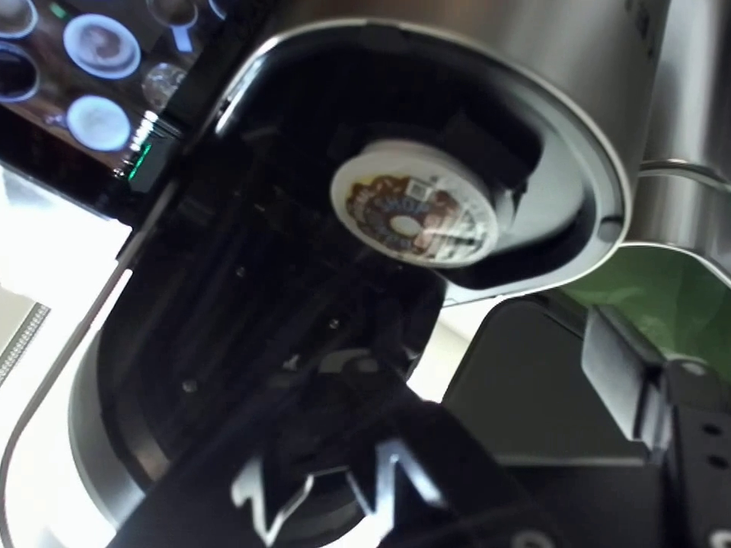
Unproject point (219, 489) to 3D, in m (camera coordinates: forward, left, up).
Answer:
(0.087, 0.022, -0.033)

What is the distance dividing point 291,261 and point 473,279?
0.223ft

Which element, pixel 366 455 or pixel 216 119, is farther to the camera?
pixel 216 119

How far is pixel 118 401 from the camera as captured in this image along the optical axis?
155mm

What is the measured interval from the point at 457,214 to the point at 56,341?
2.359 ft

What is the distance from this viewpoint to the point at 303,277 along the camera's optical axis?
8.08 inches

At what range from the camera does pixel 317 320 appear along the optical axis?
0.202 metres

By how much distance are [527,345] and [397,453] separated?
280 millimetres

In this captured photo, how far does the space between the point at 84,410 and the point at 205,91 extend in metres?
0.117

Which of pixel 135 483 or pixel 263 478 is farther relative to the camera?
pixel 135 483

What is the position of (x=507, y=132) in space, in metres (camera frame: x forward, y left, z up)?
(0.139, -0.036, 0.036)

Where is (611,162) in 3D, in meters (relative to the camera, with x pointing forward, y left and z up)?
(0.129, -0.058, 0.026)

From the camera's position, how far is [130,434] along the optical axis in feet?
0.493

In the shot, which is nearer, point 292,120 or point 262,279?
point 292,120

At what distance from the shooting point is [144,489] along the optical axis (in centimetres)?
14.4

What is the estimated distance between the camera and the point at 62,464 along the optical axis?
0.179 meters

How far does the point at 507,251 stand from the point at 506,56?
91 millimetres

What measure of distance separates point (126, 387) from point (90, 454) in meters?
0.020

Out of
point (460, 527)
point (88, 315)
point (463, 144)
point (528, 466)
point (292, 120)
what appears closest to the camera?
point (460, 527)

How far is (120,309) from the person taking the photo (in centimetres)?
17.4

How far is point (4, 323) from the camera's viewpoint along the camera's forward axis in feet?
2.321

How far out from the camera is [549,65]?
0.119 m

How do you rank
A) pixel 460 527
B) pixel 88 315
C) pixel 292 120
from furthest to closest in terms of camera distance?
pixel 88 315, pixel 292 120, pixel 460 527
